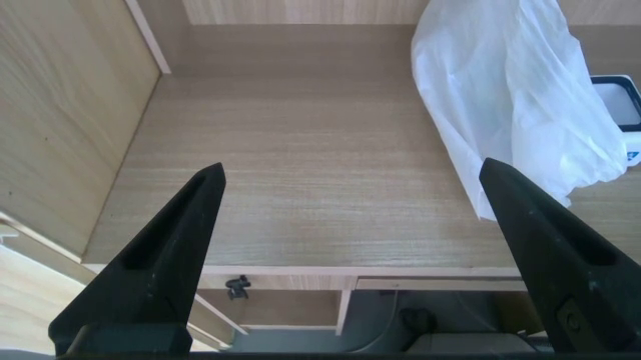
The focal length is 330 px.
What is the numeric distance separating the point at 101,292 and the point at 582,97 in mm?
371

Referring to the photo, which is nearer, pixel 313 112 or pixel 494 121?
pixel 494 121

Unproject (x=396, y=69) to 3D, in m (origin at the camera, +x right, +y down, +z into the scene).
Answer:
(0.131, -0.193, 0.527)

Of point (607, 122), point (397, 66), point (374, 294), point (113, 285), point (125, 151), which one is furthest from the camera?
point (374, 294)

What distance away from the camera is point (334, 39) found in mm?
573

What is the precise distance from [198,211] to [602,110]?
0.35 m

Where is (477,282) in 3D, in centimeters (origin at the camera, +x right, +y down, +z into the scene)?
(21.2, 12.6, 42.3)

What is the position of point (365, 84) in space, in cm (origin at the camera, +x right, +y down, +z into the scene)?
(7.6, -16.2, 50.8)

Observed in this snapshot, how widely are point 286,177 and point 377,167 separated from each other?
11.7 centimetres

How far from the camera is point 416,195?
399 mm

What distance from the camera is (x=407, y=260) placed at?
35.5 centimetres

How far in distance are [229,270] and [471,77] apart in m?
0.34

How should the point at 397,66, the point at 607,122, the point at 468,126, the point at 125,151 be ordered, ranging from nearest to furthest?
the point at 607,122 < the point at 468,126 < the point at 125,151 < the point at 397,66

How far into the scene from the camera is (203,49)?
55.1 centimetres

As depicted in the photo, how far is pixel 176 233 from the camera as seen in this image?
8.7 cm

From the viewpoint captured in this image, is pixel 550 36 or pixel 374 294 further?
pixel 374 294

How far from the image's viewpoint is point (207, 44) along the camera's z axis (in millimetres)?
559

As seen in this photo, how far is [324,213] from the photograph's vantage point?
0.38 meters

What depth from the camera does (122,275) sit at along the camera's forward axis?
2.96 inches

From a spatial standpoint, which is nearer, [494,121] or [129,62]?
[494,121]

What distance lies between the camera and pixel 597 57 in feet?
1.84

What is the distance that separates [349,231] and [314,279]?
0.10 metres

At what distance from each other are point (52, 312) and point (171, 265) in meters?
0.51
